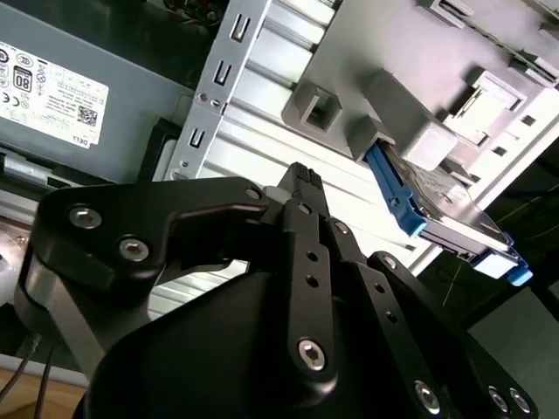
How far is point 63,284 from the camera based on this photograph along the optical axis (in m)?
0.069

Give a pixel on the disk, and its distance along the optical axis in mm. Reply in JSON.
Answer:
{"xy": [454, 223], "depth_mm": 250}

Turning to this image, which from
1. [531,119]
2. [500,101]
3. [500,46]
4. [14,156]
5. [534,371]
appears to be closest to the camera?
[14,156]

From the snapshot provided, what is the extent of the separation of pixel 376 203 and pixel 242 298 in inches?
14.48

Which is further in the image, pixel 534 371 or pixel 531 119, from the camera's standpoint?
pixel 534 371

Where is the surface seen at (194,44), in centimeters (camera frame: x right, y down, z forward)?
(-7.1, -13.8, 28.9)

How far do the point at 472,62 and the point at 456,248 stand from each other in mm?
184

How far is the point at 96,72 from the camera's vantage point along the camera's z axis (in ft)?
0.589

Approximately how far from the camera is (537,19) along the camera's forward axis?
0.983 ft

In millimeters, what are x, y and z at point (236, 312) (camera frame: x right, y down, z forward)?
(-9, 23, 76)

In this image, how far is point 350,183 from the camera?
0.407 m

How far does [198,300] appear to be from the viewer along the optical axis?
0.075m

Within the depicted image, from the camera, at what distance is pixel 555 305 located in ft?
3.826

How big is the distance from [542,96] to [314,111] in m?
0.236

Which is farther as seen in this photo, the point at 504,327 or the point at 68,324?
the point at 504,327

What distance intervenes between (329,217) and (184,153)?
10.1 centimetres

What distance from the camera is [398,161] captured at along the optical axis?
1.004 ft

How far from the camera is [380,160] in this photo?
315 mm
